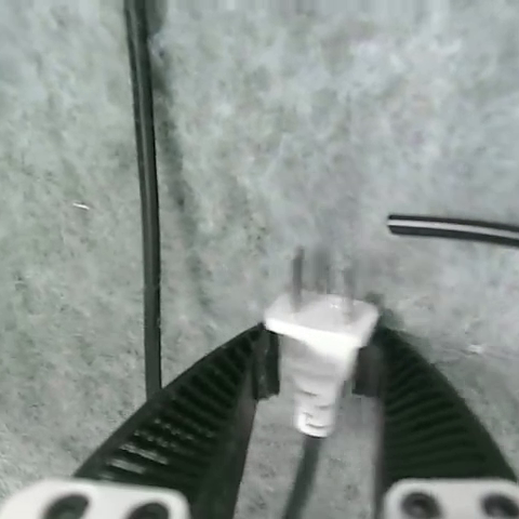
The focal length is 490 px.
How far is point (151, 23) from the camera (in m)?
0.111
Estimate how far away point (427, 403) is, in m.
0.095
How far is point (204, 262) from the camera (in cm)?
13.8
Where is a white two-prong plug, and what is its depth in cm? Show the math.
Position in the image: (324, 327)
Endpoints: (265, 325), (355, 363)
Span in pixels = sqrt((355 - 265)^2 + (363 - 325)^2) = 98 px
True span: about 2.3 cm
Depth = focal length * true span / span in pixels = 490 * 2.3 / 98 = 11.5 cm
